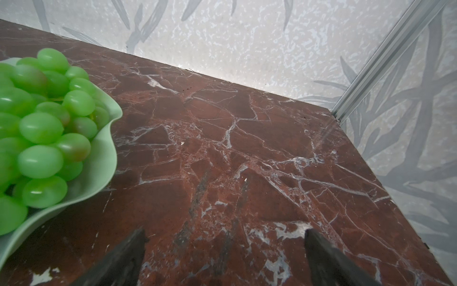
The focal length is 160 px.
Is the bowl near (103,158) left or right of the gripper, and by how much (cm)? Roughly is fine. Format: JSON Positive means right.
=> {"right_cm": -9}
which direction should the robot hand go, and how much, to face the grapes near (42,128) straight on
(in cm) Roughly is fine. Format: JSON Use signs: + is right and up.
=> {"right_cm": -11, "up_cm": 5}
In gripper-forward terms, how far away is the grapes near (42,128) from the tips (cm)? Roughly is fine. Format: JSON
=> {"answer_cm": 3}
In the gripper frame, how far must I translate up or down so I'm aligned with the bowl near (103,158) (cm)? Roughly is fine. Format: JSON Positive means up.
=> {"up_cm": 2}
